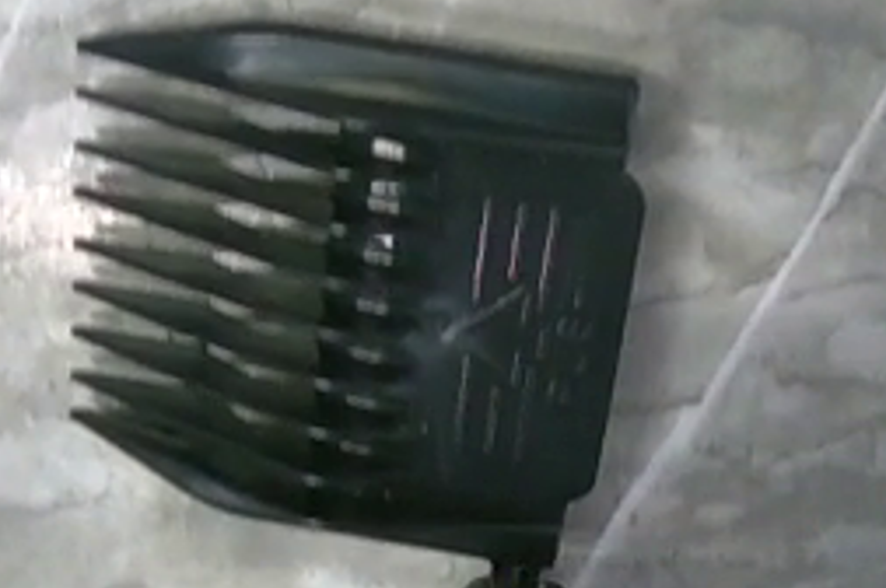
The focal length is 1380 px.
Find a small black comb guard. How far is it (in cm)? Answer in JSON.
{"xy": [372, 246], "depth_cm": 12.6}
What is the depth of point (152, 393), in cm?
14.0
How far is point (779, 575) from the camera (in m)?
0.147
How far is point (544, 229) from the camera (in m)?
0.125
